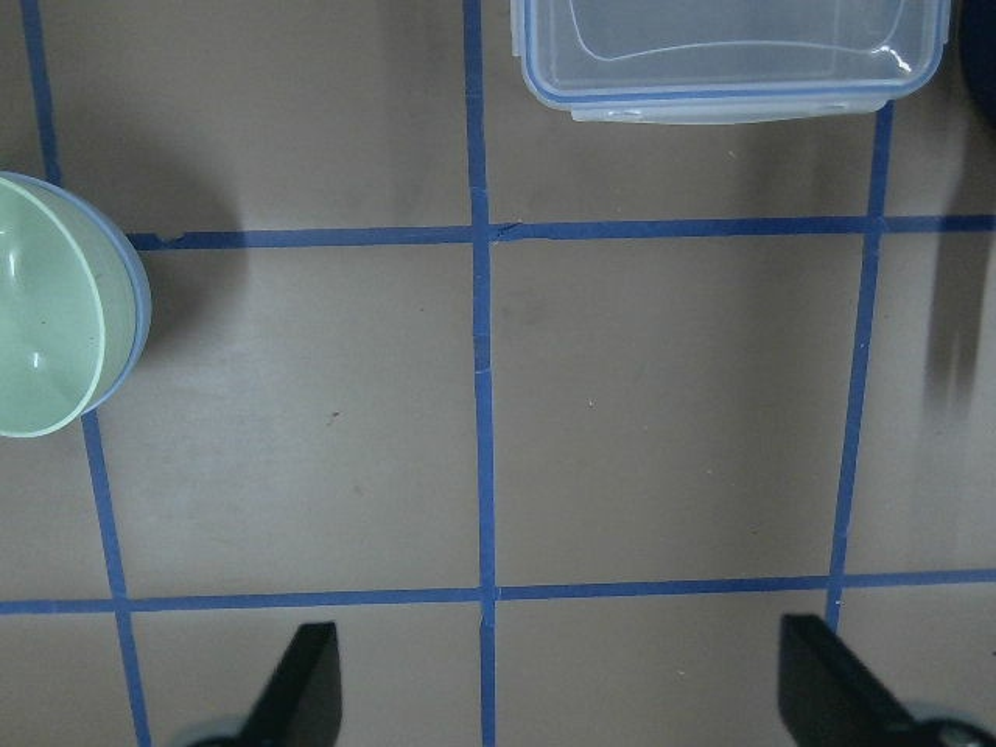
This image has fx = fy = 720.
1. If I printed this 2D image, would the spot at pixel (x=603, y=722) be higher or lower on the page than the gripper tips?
lower
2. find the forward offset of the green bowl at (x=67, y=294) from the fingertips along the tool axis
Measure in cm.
27.0
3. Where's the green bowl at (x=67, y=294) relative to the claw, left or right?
left
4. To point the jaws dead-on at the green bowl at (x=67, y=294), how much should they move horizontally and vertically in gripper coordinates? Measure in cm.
left: 26.5; up: 7.4
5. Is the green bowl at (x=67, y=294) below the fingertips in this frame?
no
